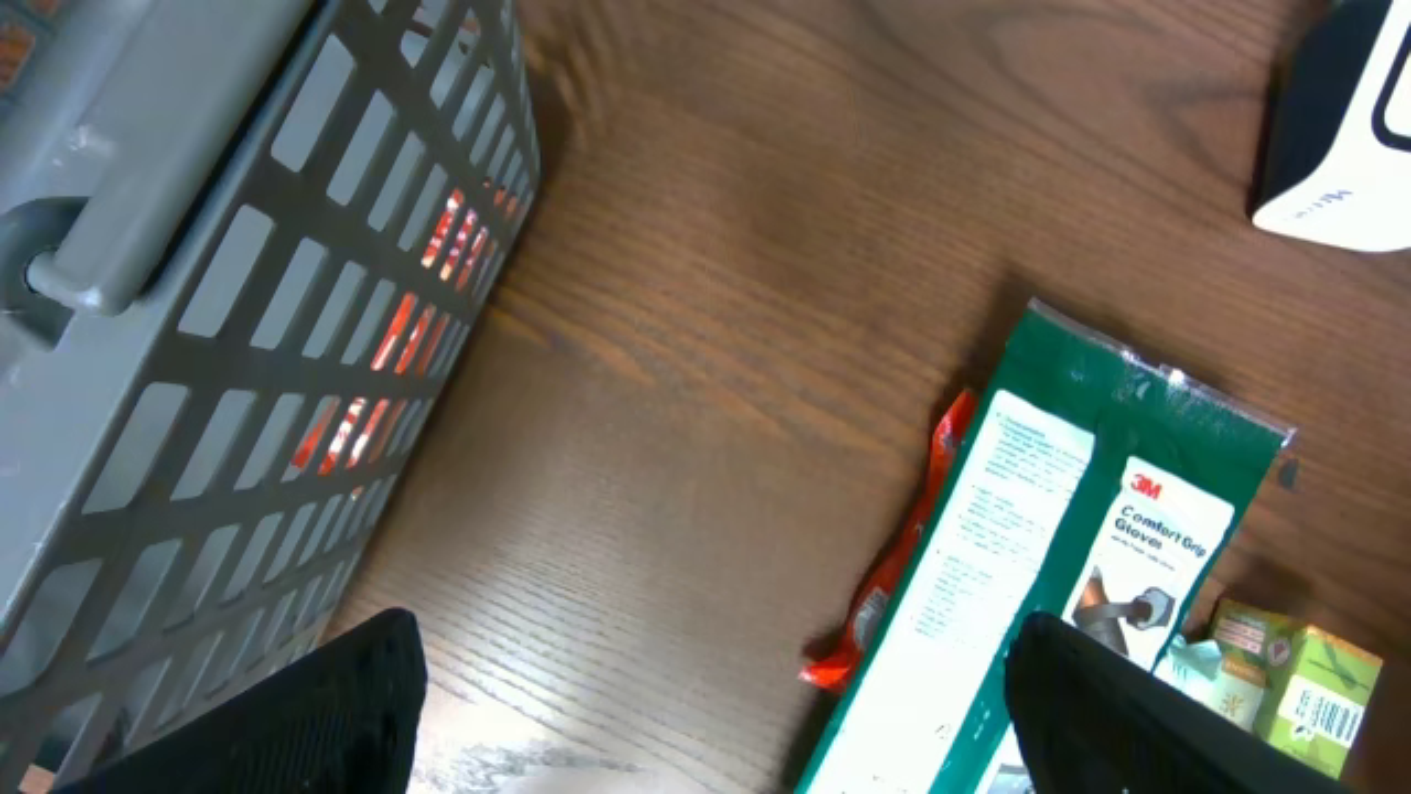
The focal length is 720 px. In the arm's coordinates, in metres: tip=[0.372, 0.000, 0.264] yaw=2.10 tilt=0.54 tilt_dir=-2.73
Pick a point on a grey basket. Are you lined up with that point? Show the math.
Grey basket: pixel (217, 398)
Spot straight below the gripper: (670, 507)
Error right in the image ≈ -0.097 m
Error up in the image ≈ 0.037 m
Image right, in the arm's axes = (cos(yaw), sin(yaw)) = (cos(2.10), sin(2.10)) = (-0.505, 0.863)
Image up, in the arm's axes = (-sin(yaw), cos(yaw)) = (-0.863, -0.505)
Move = error right × image right + error up × image up = -0.097 × (-0.505, 0.863) + 0.037 × (-0.863, -0.505) = (0.017, -0.102) m
Target = tip + move = (0.372, 0.000) + (0.017, -0.102) = (0.389, -0.102) m
Distance to move = √(0.017² + (-0.102)²) = 0.103 m
Lined up (within 0.02 m)? 0.103 ≥ 0.02, so no
